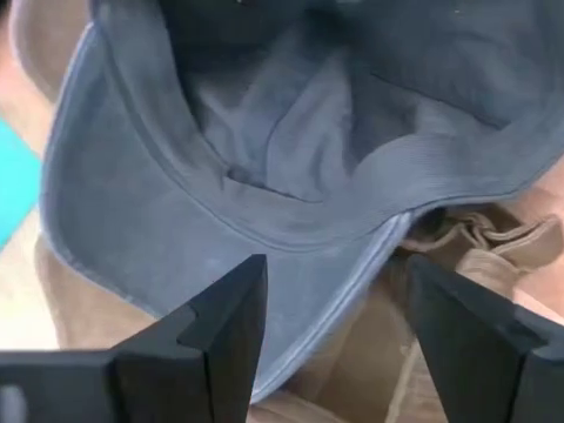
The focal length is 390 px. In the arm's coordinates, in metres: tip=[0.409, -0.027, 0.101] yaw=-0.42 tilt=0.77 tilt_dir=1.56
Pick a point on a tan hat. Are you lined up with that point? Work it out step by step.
Tan hat: at (484, 240)
Where the gripper would land, going straight down: (369, 289)
Offset right in the image: about 0.041 m
Offset up in the image: about 0.021 m
Image right, in the arm's axes = (cos(yaw), sin(yaw)) = (cos(-0.42), sin(-0.42)) = (0.913, -0.408)
Image up, in the arm's axes = (-sin(yaw), cos(yaw)) = (0.408, 0.913)
Move = offset right * image right + offset up * image up = 0.041 * (0.913, -0.408) + 0.021 * (0.408, 0.913) = (0.046, 0.002) m
Goal = tip + move = (0.409, -0.027) + (0.046, 0.002) = (0.455, -0.025) m
Distance to move = sqrt(0.046^2 + 0.002^2) = 0.046 m
Lined up (within 0.02 m)? 0.046 >= 0.02, so no
